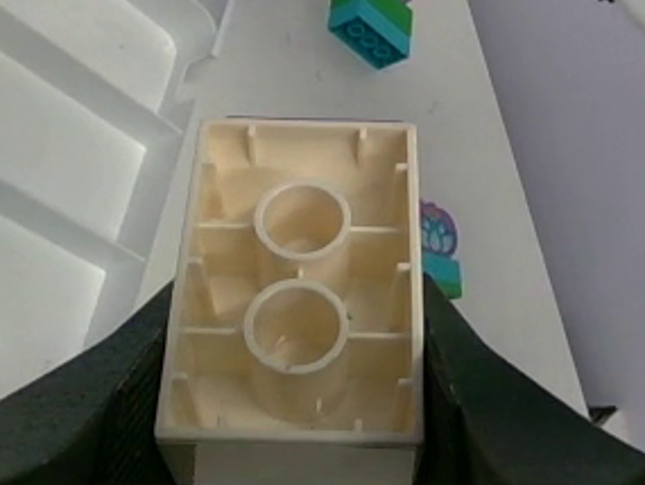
Assess if pixel (96, 424) is at a larger distance from the camera than pixel (596, 338). Yes or no? No.
Pixel (32, 241) or the peach brick seen at (295, 309): which one is nearer the camera? The peach brick seen at (295, 309).
Please report the distance between the lens and pixel (234, 182). Roughly is fine. About 130 millimetres.
